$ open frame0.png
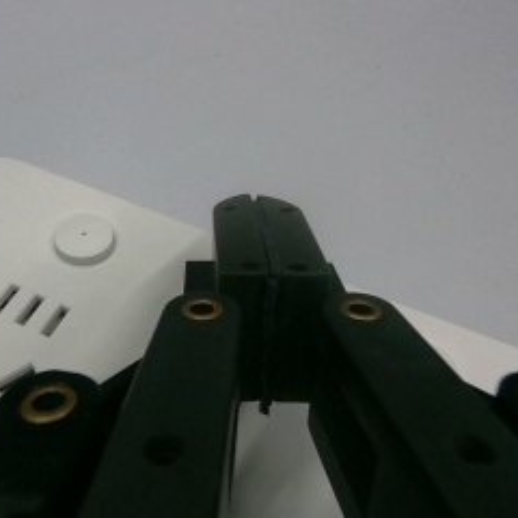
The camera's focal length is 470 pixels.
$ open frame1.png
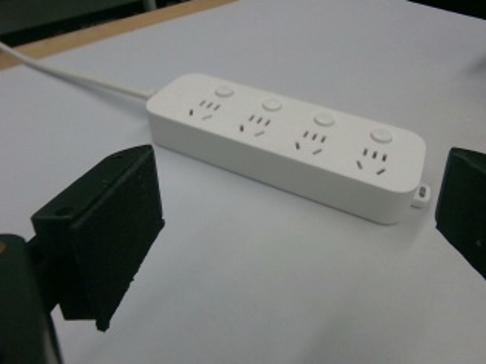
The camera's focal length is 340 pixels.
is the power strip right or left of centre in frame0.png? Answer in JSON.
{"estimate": "left"}

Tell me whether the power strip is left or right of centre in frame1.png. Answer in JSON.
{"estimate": "right"}

